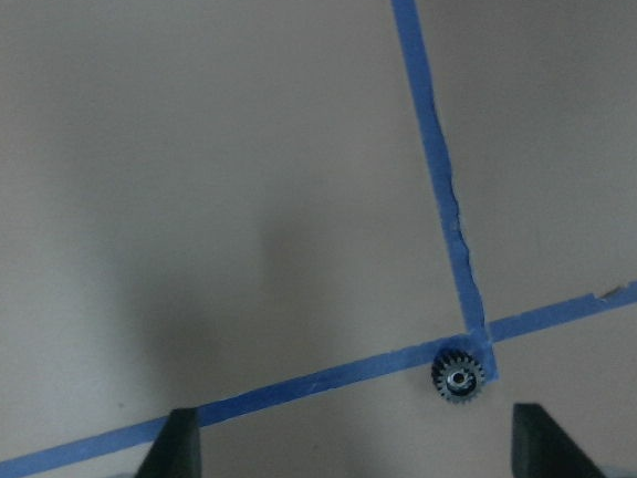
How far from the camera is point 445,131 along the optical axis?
0.729ft

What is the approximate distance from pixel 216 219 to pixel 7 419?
13.4cm

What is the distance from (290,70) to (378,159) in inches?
2.11

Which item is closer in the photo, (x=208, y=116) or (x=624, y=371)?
(x=208, y=116)

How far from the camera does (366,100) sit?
0.22 m

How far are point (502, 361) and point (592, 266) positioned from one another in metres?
0.06

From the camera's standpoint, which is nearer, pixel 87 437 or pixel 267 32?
pixel 267 32

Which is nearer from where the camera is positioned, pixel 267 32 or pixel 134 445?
pixel 267 32

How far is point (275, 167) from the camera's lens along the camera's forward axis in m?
0.22

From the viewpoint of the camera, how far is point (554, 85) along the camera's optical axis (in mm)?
221

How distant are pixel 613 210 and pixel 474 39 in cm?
9.8

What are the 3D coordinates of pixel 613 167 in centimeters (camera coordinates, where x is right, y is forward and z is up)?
(13.0, 22.7, 3.1)

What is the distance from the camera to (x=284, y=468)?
240 mm

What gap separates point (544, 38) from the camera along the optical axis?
21.9 centimetres

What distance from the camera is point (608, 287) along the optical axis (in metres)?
0.23

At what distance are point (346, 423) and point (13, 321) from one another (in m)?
0.16

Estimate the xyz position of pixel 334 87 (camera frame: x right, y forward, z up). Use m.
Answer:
(0.007, 0.218, 0.064)

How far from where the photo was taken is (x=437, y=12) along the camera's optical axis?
0.708 ft

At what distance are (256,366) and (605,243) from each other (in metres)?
0.17

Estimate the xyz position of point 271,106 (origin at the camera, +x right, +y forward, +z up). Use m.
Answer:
(-0.020, 0.218, 0.057)

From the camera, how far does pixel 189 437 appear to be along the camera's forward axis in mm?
135
